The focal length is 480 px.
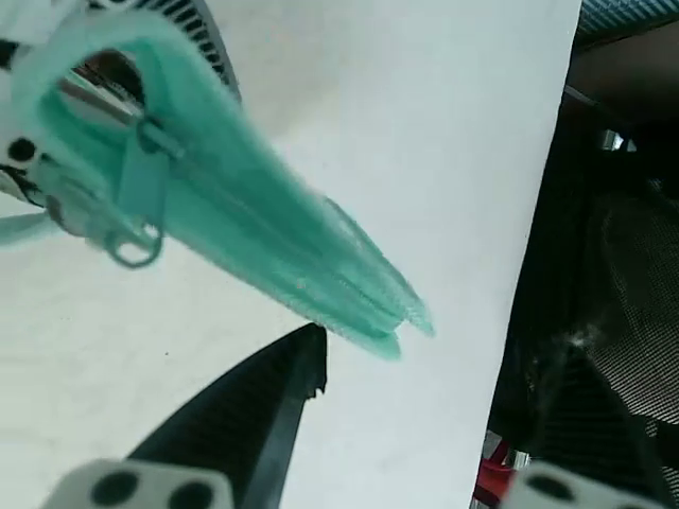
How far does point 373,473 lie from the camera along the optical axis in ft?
1.418

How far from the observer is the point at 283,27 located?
1.027 feet

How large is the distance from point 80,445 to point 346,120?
0.273 metres

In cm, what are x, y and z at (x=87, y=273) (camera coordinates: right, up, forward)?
(-14.9, -1.0, 27.1)

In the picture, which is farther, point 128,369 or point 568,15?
point 568,15

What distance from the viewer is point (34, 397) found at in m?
0.267

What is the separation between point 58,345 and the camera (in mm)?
270

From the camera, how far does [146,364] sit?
0.301 m

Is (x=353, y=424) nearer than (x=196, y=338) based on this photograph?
No

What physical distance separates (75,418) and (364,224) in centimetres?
23.1

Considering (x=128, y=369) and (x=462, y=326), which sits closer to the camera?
(x=128, y=369)

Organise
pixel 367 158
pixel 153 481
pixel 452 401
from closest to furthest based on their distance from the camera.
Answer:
pixel 153 481, pixel 367 158, pixel 452 401

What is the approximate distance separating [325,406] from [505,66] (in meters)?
0.340

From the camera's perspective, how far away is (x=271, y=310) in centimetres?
34.4

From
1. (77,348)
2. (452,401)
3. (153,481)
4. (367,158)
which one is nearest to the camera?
(153,481)

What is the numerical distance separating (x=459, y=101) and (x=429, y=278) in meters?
0.156

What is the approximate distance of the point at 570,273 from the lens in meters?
0.612

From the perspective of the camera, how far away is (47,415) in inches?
10.73

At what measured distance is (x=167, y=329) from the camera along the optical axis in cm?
30.4

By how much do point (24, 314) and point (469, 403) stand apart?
1.306 feet

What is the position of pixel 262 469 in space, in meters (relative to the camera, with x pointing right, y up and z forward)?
(-0.016, -0.038, 0.085)

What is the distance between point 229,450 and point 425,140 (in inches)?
13.83

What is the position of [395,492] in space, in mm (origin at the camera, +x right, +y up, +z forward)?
(41, -224, 453)
